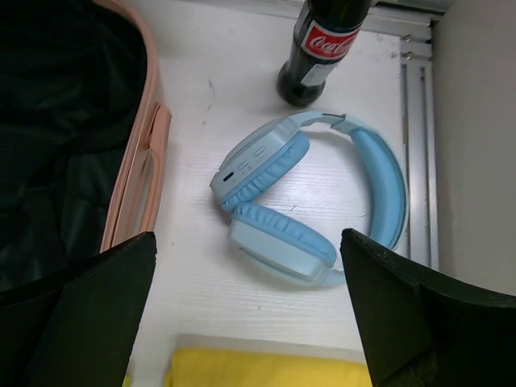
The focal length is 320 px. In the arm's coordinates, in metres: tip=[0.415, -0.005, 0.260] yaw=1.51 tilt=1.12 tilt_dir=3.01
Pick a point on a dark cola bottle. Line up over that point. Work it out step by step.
Dark cola bottle: pixel (322, 44)
Going straight down, the gripper lands at: (229, 259)
Error right in the picture ≈ 0.078 m
Error up in the picture ≈ 0.187 m
Picture right, in the arm's axes = (cos(yaw), sin(yaw)) = (cos(1.51), sin(1.51)) = (0.061, 0.998)
Picture up, in the arm's axes = (-sin(yaw), cos(yaw)) = (-0.998, 0.061)
Move = error right × picture right + error up × picture up = 0.078 × (0.061, 0.998) + 0.187 × (-0.998, 0.061) = (-0.182, 0.089) m
Goal = tip + move = (0.415, -0.005) + (-0.182, 0.089) = (0.233, 0.084) m
Distance to move = √((-0.182)² + 0.089²) = 0.203 m
Lined up before the move (within 0.02 m)? 0.203 ≥ 0.02, so no
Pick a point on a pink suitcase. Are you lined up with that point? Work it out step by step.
Pink suitcase: pixel (133, 177)
Going straight down, the gripper lands at: (229, 259)
Error right in the picture ≈ -0.085 m
Error up in the picture ≈ 0.062 m
Picture right, in the arm's axes = (cos(yaw), sin(yaw)) = (cos(1.51), sin(1.51)) = (0.061, 0.998)
Picture up, in the arm's axes = (-sin(yaw), cos(yaw)) = (-0.998, 0.061)
Move = error right × picture right + error up × picture up = -0.085 × (0.061, 0.998) + 0.062 × (-0.998, 0.061) = (-0.067, -0.081) m
Goal = tip + move = (0.415, -0.005) + (-0.067, -0.081) = (0.348, -0.086) m
Distance to move = √((-0.067)² + (-0.081)²) = 0.105 m
Lined up (within 0.02 m)? 0.105 ≥ 0.02, so no
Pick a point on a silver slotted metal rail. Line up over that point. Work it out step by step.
Silver slotted metal rail: pixel (417, 145)
Going straight down, the gripper lands at: (229, 259)
Error right in the picture ≈ 0.267 m
Error up in the picture ≈ 0.159 m
Picture right, in the arm's axes = (cos(yaw), sin(yaw)) = (cos(1.51), sin(1.51)) = (0.061, 0.998)
Picture up, in the arm's axes = (-sin(yaw), cos(yaw)) = (-0.998, 0.061)
Move = error right × picture right + error up × picture up = 0.267 × (0.061, 0.998) + 0.159 × (-0.998, 0.061) = (-0.142, 0.276) m
Goal = tip + move = (0.415, -0.005) + (-0.142, 0.276) = (0.273, 0.271) m
Distance to move = √((-0.142)² + 0.276²) = 0.310 m
Lined up before the move (within 0.02 m)? 0.310 ≥ 0.02, so no
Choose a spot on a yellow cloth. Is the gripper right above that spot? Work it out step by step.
Yellow cloth: pixel (266, 367)
Going straight down, the gripper lands at: (229, 259)
Error right in the picture ≈ 0.039 m
Error up in the picture ≈ -0.112 m
Picture right, in the arm's axes = (cos(yaw), sin(yaw)) = (cos(1.51), sin(1.51)) = (0.061, 0.998)
Picture up, in the arm's axes = (-sin(yaw), cos(yaw)) = (-0.998, 0.061)
Move = error right × picture right + error up × picture up = 0.039 × (0.061, 0.998) + (-0.112) × (-0.998, 0.061) = (0.114, 0.032) m
Goal = tip + move = (0.415, -0.005) + (0.114, 0.032) = (0.529, 0.027) m
Distance to move = √(0.114² + 0.032²) = 0.118 m
Lined up (within 0.02 m)? 0.118 ≥ 0.02, so no
